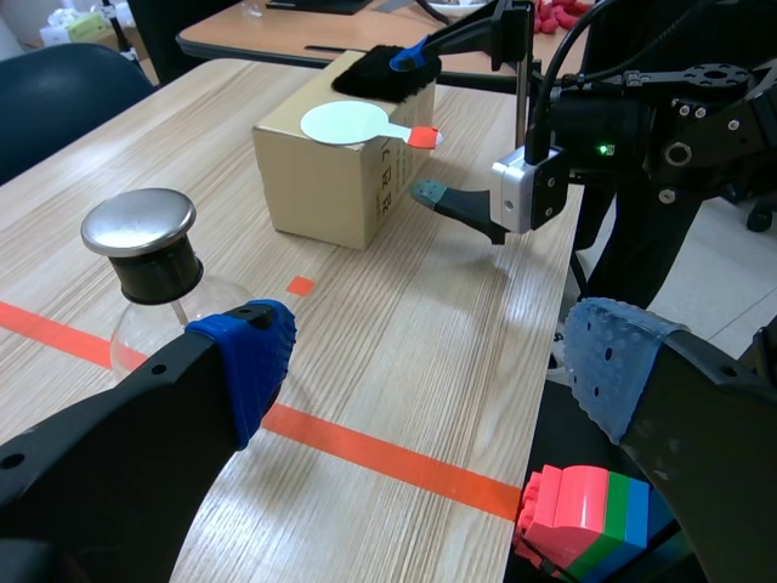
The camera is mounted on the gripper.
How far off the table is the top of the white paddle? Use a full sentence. Measured up from the table, the highest point of the white paddle is at 4.1 inches.
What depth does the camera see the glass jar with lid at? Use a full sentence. From the look of it, the glass jar with lid is 8.2 inches from the camera.
